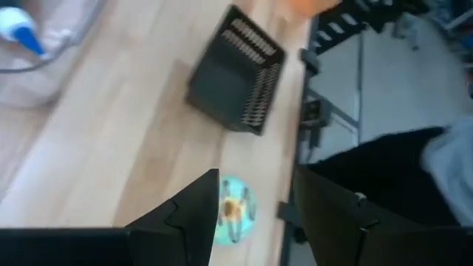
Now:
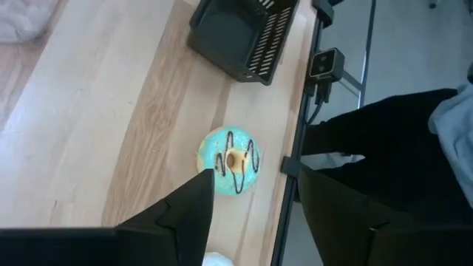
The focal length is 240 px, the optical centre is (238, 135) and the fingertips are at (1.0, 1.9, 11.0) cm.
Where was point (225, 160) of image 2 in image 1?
[222, 209]
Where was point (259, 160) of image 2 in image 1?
[255, 208]
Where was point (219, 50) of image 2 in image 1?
[214, 105]
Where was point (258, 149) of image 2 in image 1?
[253, 197]
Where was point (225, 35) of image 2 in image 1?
[220, 89]
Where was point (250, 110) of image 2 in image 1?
[245, 157]
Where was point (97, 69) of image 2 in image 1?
[102, 127]
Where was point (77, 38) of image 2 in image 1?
[85, 100]
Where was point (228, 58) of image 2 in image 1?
[223, 110]
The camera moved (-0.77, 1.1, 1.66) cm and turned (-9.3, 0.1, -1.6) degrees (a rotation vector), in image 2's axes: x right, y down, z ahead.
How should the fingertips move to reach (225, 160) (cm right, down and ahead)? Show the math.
Same point in image 1: (222, 209)
Lens distortion: small
Corrected for the turn = (222, 209) rotated by (9.3, -0.1, 1.6) degrees = (221, 168)
Disparity in y = 168 - 160 = 8 px, too small to triangulate
Estimated depth ~ 28.2 cm
Right of the camera = (x - centre x) * depth / focal length = (225 - 238) * 28.2 / 240 = -1.5 cm
Down from the camera = (y - centre y) * depth / focal length = (160 - 135) * 28.2 / 240 = 2.9 cm
From the fingertips = (right, down, depth) - fingertips = (-1.5, 2.9, 28.2) - (1.0, 1.9, 11.0) = (-2.5, 1.0, 17.2) cm
Between the fingers? no
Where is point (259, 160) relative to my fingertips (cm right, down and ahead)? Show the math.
Same point in image 1: (255, 208)
Lens distortion: small
Corrected for the turn = (255, 208) rotated by (9.3, -0.1, 1.6) degrees = (253, 168)
Disparity in y = 168 - 160 = 8 px, too small to triangulate
Estimated depth ~ 31.2 cm
Right of the camera = (x - centre x) * depth / focal length = (259 - 238) * 31.2 / 240 = 2.7 cm
Down from the camera = (y - centre y) * depth / focal length = (160 - 135) * 31.2 / 240 = 3.2 cm
From the fingertips = (right, down, depth) - fingertips = (2.7, 3.2, 31.2) - (1.0, 1.9, 11.0) = (1.7, 1.3, 20.2) cm
Between the fingers? no
